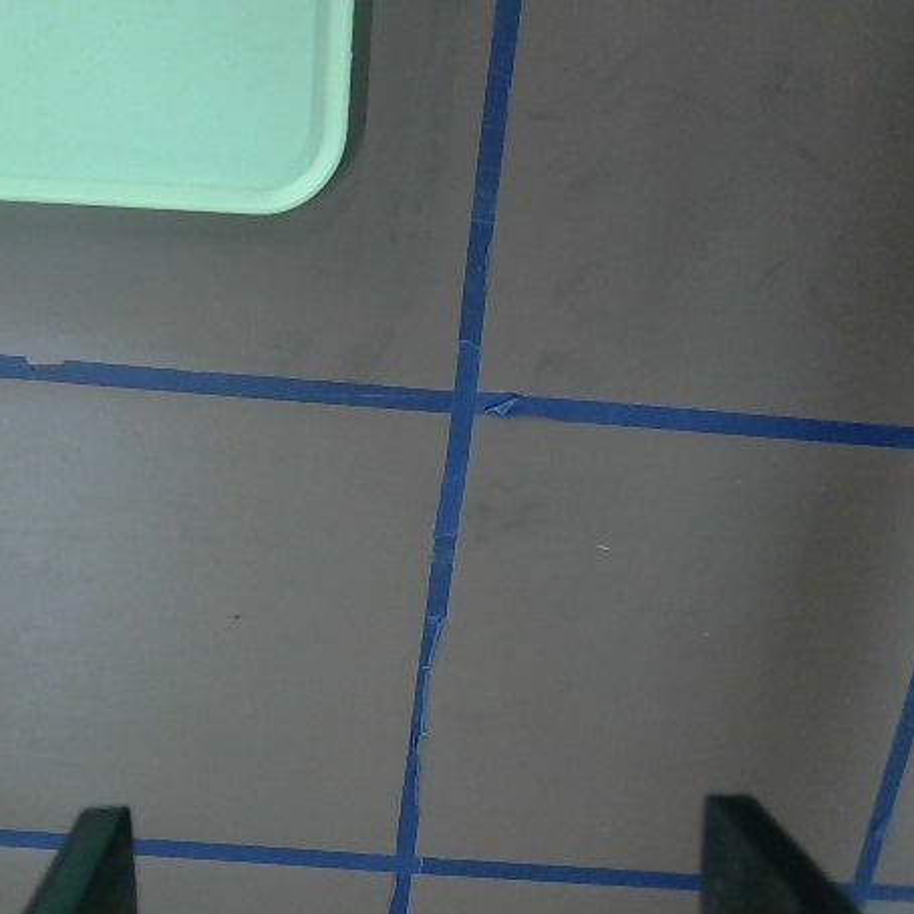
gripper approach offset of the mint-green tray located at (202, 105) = 23.1 cm
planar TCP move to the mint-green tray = 7.0 cm left; 18.6 cm up
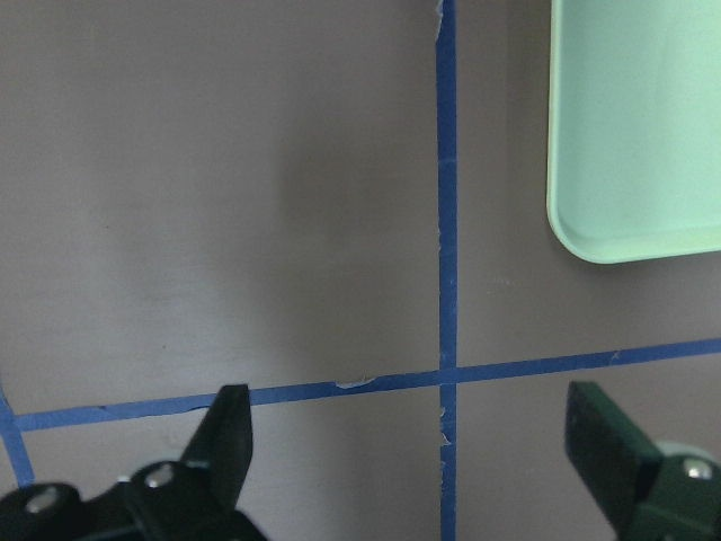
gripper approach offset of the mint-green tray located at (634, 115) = 12.8 cm
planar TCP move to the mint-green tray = 11.8 cm right; 9.2 cm up
